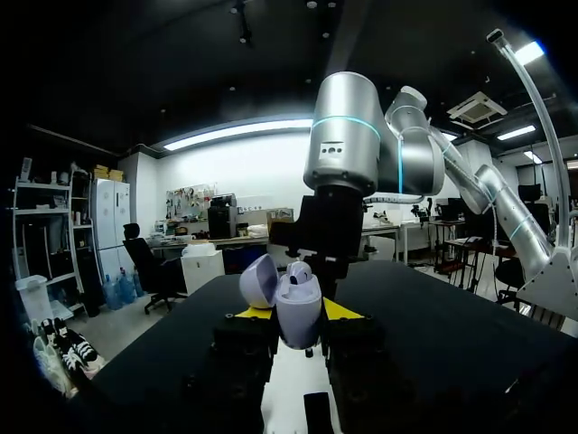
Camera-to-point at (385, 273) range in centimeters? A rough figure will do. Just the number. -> 55
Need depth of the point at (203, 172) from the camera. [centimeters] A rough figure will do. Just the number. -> 307
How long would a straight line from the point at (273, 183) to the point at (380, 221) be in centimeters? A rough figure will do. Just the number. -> 181
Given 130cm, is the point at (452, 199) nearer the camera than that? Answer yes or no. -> No.
